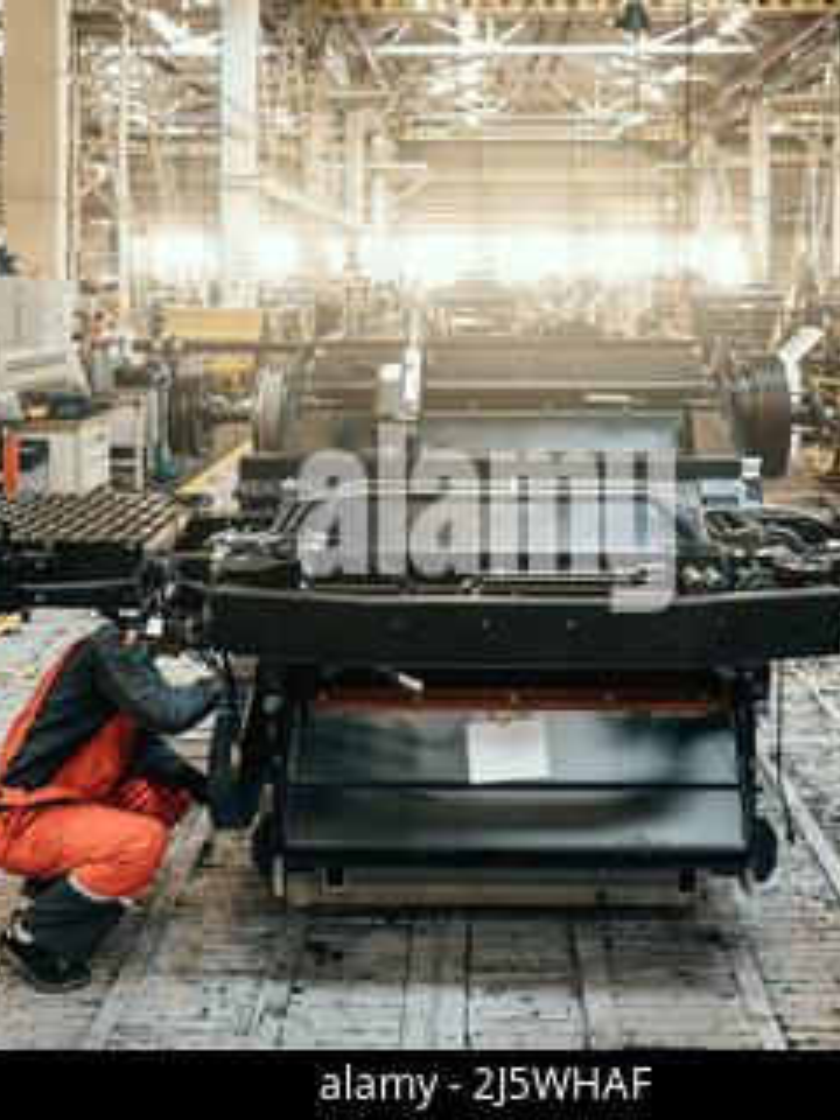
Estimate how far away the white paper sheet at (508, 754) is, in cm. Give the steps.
Endpoints: (466, 750), (549, 750)
Real span ≈ 21.5 cm
Apparent span = 549 − 466 = 83 px
Focal length ≈ 1530 px
Distance = focal length × real span ÷ apparent span = 1530 × 21.5 ÷ 83 = 396.3 cm
